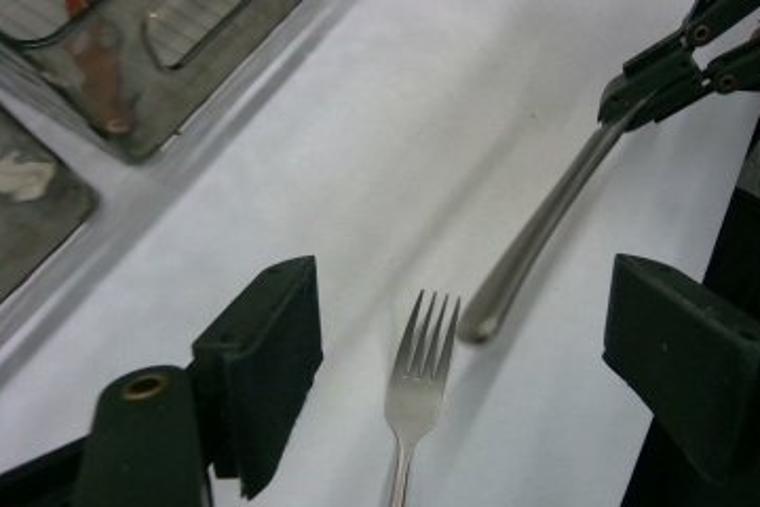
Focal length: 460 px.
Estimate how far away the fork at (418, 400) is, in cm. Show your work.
True span ~ 2.3 cm
Endpoints: (387, 394), (439, 404)
Span in pixels = sqrt((439 - 387)**2 + (404 - 394)**2) = 53 px
Distance = focal length * true span / span in pixels = 460 * 2.3 / 53 = 20.0 cm
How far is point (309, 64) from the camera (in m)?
0.242
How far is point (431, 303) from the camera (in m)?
0.212
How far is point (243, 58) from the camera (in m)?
0.232
